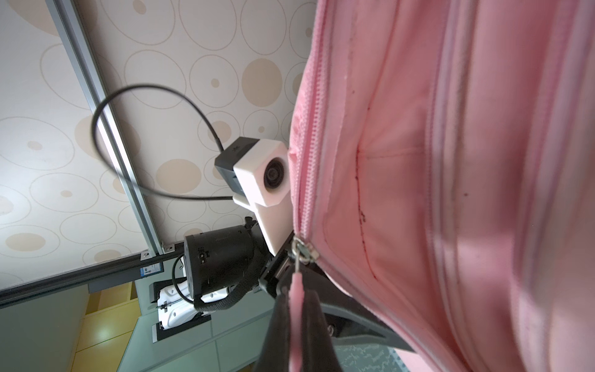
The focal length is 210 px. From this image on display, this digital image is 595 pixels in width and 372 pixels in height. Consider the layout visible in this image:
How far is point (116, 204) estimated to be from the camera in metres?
0.518

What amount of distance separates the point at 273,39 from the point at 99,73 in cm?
33.9

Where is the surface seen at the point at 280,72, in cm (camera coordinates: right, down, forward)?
(-3.8, -26.2, 52.3)

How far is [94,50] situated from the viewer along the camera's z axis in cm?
36.1

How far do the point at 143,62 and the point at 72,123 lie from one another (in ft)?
0.575

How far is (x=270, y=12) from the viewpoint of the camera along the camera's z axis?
0.445 metres

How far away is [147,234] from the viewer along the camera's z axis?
568mm

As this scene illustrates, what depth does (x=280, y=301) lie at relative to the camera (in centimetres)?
8.4

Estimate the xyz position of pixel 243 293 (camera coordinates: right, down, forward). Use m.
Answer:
(-0.043, 0.082, 0.170)

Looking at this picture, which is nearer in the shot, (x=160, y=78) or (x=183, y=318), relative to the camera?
(x=183, y=318)

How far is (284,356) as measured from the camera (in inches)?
2.39

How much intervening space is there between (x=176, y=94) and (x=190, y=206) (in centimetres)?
30.2

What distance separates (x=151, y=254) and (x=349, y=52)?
2.441 feet

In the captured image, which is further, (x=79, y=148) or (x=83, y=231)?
(x=83, y=231)

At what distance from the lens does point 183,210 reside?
2.036 feet

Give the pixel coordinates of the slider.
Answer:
(301, 250)

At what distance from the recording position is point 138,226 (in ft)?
1.888

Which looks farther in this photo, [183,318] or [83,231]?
[83,231]
